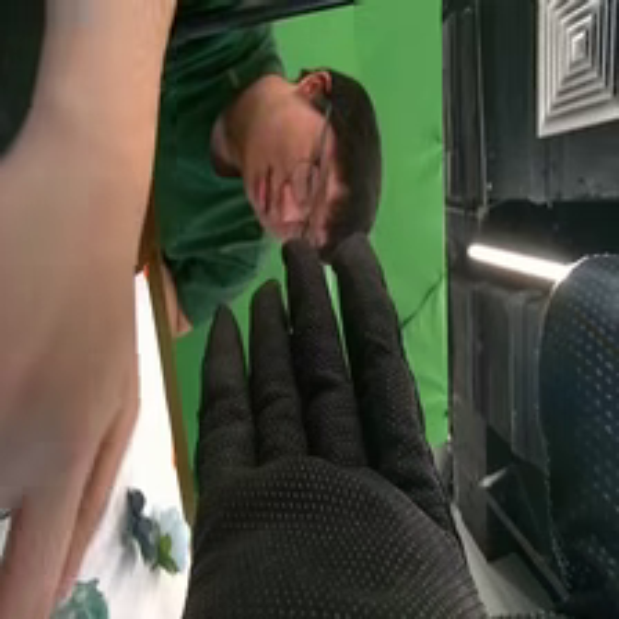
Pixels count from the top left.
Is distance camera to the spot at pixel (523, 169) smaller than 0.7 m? No
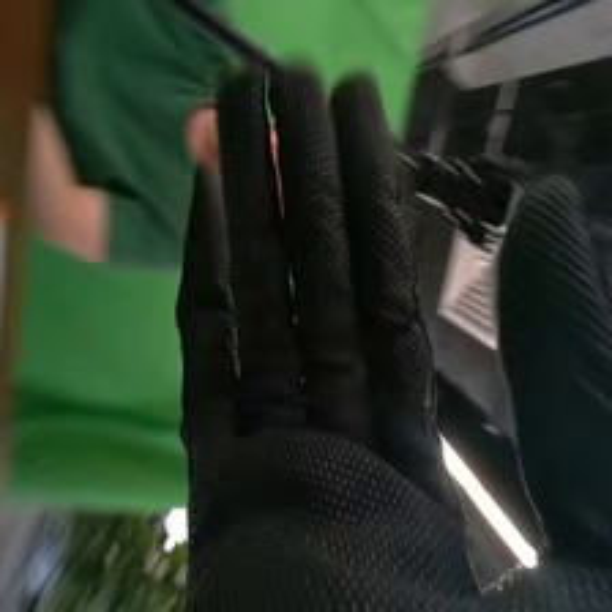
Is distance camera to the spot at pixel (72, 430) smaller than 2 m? Yes
